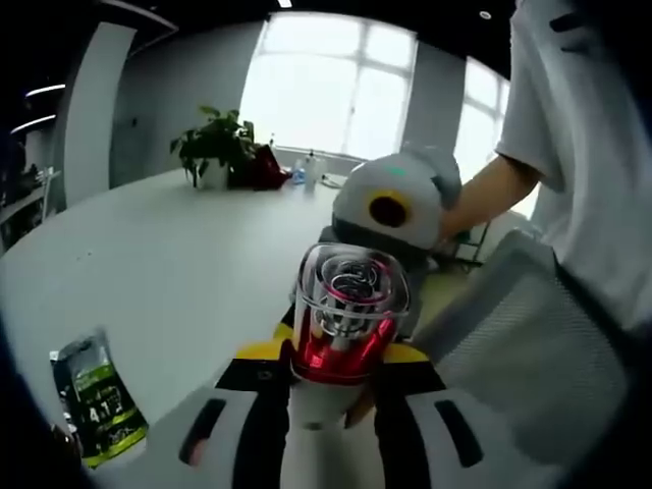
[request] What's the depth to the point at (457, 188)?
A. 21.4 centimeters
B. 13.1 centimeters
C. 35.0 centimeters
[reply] B.
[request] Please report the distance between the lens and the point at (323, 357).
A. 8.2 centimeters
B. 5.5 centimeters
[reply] A.
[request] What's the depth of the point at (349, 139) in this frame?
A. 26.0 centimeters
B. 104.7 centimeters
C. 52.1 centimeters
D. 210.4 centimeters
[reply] D.
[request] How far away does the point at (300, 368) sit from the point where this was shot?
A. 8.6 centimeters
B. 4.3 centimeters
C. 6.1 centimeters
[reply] A.
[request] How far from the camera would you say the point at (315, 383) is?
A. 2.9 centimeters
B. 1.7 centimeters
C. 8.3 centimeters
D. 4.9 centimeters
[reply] C.
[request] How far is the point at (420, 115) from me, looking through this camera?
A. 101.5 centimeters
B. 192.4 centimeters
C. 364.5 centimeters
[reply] B.
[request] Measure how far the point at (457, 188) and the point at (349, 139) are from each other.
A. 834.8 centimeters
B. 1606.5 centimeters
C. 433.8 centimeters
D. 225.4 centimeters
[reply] D.
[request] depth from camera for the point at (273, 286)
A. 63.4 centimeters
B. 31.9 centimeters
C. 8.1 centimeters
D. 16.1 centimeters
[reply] B.
